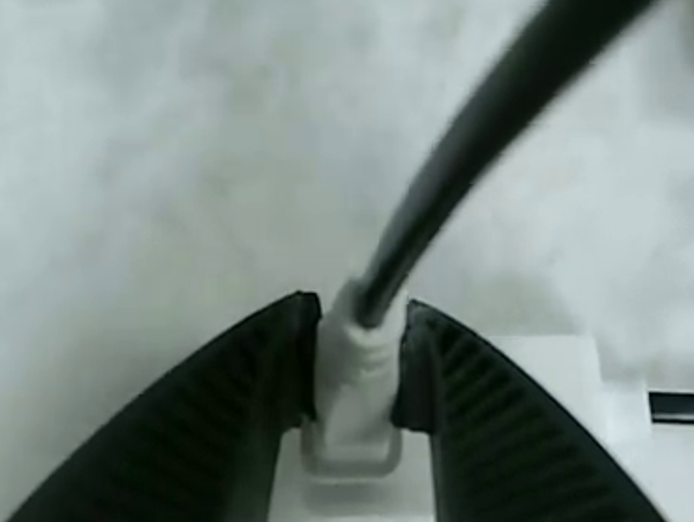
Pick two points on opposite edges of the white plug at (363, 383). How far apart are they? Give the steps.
Real size ~ 1.3 cm
Endpoints: (314, 381), (398, 386)
Size in the image = sqrt((398 - 314)**2 + (386 - 381)**2) = 84 px
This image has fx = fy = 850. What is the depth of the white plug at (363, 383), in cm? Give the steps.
Depth = focal length * real size / size in the image = 850 * 1.3 / 84 = 13.2 cm
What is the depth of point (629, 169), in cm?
16.2
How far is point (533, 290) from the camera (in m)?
0.16
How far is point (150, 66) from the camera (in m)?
0.18
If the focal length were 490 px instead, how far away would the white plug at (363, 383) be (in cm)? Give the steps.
Depth = focal length * real size / size in the image = 490 * 1.3 / 84 = 7.6 cm
